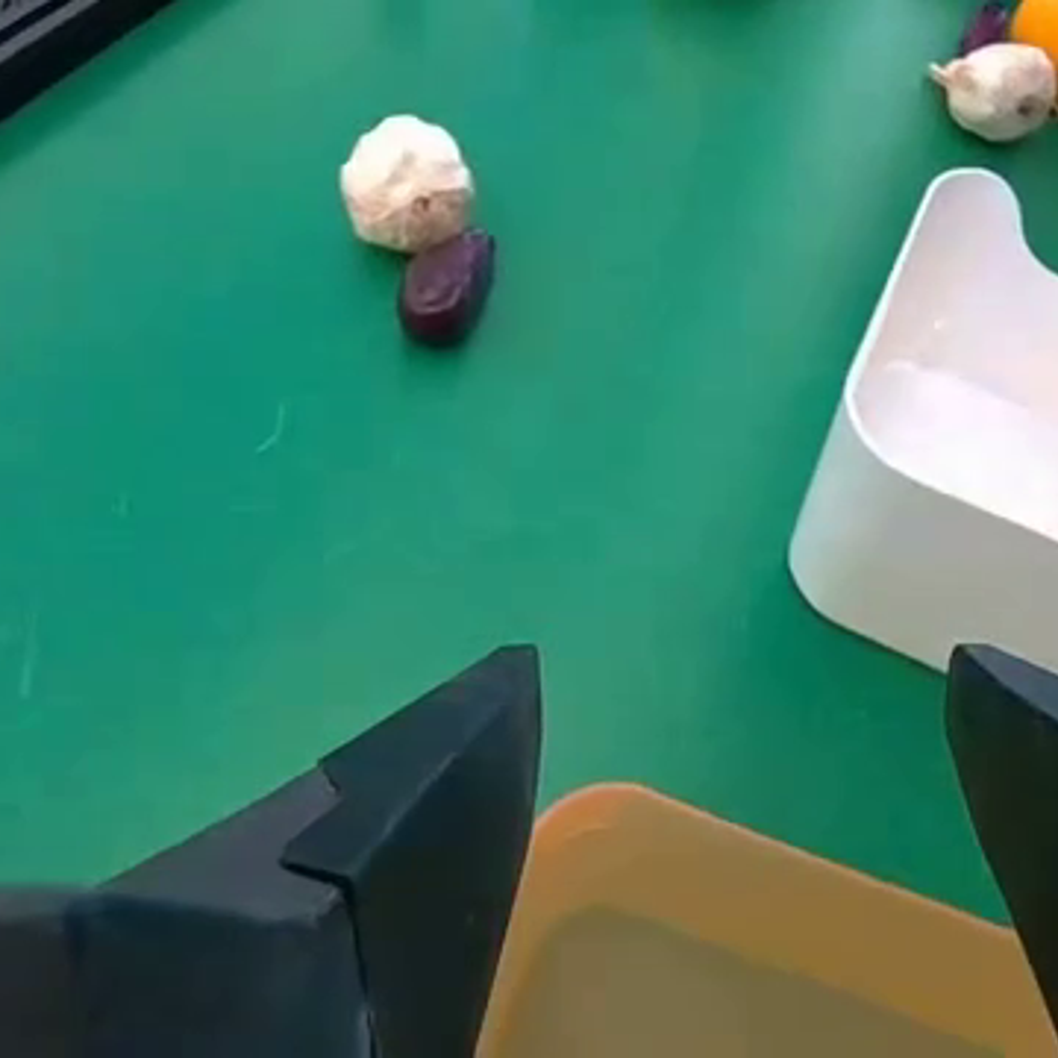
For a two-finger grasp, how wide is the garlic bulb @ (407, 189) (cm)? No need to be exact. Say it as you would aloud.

Four centimetres.

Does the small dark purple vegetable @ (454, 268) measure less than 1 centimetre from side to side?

No.

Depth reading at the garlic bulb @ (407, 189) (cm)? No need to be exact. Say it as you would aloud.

Thirty-two centimetres.

